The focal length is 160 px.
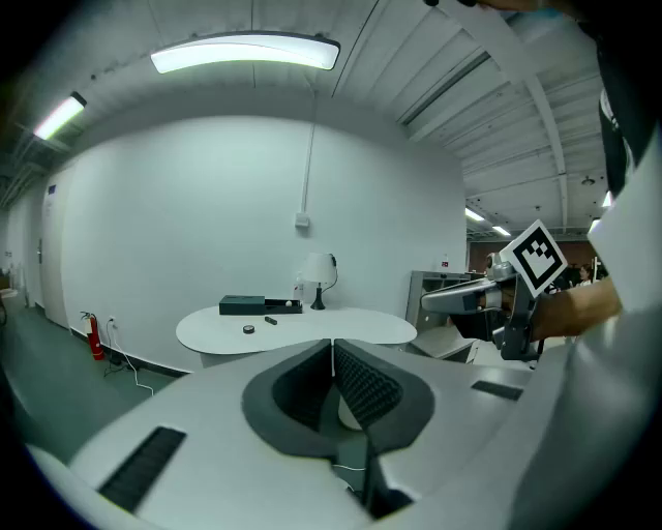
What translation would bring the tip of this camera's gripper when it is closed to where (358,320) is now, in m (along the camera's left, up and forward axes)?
(-0.154, -0.263, 0.746)

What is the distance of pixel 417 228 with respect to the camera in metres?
1.333

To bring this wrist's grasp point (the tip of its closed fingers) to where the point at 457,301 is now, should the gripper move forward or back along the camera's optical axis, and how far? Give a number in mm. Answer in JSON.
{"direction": "forward", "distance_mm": 46}

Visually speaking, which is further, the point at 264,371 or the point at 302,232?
the point at 302,232

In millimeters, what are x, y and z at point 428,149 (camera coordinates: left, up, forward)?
(-1116, 1311, 1353)

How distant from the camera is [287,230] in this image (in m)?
1.025

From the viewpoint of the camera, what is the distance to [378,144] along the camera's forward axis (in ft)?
3.844

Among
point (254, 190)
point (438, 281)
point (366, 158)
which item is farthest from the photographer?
point (438, 281)

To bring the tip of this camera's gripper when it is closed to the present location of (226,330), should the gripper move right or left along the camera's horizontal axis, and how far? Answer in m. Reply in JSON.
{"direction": "left", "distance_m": 0.454}

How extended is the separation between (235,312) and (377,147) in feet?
5.428

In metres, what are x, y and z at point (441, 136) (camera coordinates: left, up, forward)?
(-1.284, 1.495, 1.265)

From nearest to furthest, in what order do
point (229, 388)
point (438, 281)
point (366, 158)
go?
point (229, 388) < point (366, 158) < point (438, 281)

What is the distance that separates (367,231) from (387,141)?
3.078ft

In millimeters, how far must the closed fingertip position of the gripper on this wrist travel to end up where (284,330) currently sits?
636

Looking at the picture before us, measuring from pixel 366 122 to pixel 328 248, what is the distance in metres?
1.257

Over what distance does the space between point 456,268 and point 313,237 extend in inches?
66.55

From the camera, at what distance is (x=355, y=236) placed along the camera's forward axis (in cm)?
116.2

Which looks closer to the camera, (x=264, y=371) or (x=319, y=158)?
(x=264, y=371)

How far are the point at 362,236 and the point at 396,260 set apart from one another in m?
0.383

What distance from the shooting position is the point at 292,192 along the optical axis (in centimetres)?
101.5

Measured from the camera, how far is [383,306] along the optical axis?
4.174 ft

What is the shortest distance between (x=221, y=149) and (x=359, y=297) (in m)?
1.544

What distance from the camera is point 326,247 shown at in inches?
43.59

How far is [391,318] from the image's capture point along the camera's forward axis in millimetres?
905

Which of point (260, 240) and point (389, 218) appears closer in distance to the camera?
point (260, 240)

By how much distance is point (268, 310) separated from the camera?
32.05 inches

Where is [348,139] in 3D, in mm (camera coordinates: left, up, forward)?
(-150, 1056, 1095)
